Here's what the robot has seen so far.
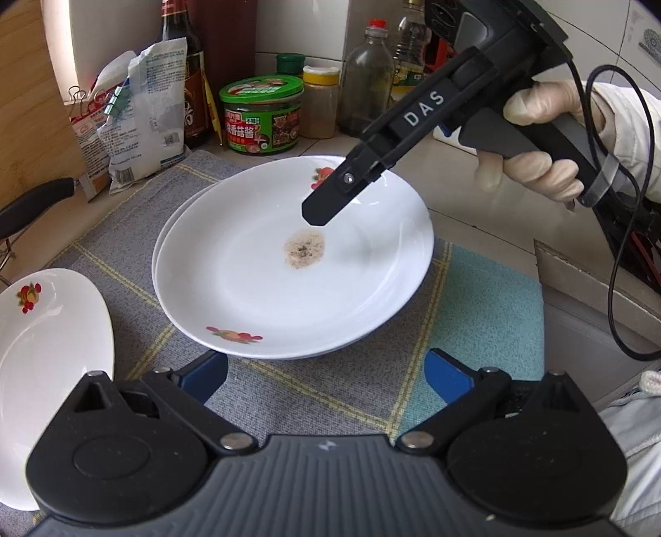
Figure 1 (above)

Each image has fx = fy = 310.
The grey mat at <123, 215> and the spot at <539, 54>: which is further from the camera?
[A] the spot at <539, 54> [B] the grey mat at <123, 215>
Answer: B
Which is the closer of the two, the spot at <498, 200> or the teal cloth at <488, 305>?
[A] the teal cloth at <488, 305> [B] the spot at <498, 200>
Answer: A
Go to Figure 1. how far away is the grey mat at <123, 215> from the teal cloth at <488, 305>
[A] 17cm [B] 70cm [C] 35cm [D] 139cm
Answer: C
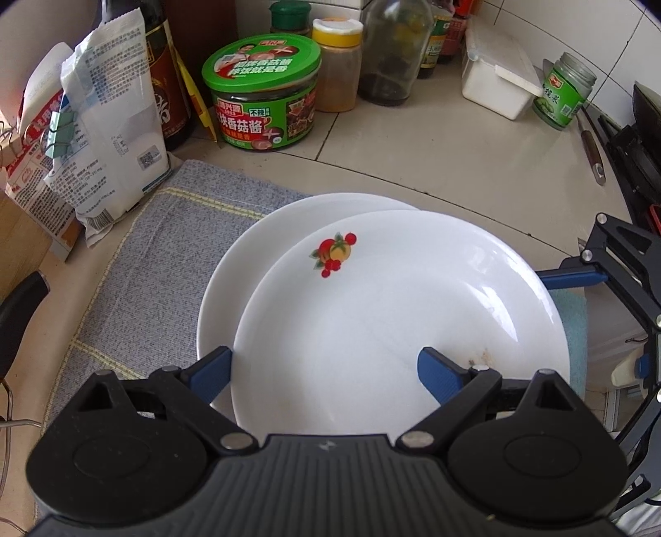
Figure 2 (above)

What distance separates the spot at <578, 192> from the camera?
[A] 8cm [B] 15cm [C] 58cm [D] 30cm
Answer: D
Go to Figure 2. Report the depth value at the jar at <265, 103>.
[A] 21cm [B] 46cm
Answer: A
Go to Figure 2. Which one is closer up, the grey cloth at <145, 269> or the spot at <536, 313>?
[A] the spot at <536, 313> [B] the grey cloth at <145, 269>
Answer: A
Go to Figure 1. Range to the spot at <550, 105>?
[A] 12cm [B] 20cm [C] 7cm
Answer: A
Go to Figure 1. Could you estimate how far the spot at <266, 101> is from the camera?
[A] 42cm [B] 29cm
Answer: B
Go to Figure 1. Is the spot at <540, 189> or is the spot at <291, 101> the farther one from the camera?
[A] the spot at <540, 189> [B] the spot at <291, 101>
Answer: B
